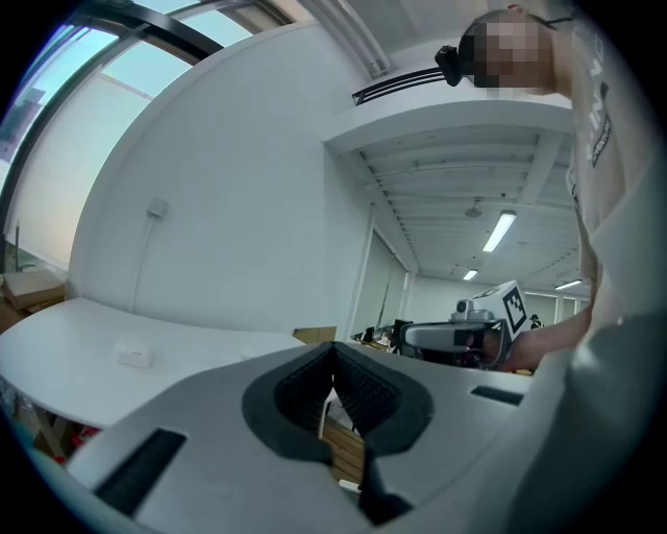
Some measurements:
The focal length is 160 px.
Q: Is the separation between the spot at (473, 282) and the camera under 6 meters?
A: Yes
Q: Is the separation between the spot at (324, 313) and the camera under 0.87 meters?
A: No
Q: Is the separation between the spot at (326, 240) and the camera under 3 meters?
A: Yes
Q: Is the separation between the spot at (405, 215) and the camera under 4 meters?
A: Yes
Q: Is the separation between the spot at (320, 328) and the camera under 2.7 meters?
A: Yes
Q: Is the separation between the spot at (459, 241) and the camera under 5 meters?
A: Yes
